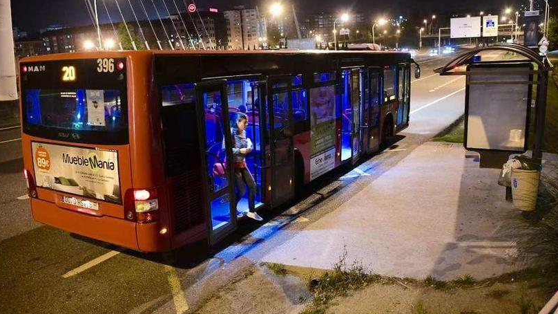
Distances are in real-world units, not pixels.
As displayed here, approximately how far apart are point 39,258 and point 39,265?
0.81 ft

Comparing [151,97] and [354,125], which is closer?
[151,97]

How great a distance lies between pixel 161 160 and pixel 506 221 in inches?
207

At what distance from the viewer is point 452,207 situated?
27.5ft

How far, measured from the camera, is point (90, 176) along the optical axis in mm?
6137

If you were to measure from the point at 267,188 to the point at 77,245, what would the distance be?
3059 millimetres

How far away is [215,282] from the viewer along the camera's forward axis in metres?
6.00

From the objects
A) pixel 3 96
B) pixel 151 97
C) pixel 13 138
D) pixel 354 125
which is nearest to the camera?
pixel 151 97

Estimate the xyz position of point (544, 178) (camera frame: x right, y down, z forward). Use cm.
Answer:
(354, 28, 656)

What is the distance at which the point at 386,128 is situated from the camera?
14343mm

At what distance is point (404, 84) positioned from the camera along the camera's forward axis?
15.5 m

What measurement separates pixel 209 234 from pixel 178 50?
239 cm

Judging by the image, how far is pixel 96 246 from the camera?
7264 millimetres

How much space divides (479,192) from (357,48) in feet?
42.2

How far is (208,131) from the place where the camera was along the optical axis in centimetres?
757

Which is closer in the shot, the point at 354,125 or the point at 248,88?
the point at 248,88

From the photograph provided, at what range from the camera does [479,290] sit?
17.1ft

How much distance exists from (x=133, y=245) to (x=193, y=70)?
2.33 m

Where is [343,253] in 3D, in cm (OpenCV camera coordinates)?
(86, 129, 655)

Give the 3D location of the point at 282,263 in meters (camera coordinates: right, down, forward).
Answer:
(0.05, 1.39, 6.37)

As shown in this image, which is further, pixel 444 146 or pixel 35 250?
pixel 444 146

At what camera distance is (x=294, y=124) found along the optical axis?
28.7ft

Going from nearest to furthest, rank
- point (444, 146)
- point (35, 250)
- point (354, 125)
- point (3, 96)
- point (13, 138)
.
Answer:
point (35, 250), point (354, 125), point (444, 146), point (13, 138), point (3, 96)
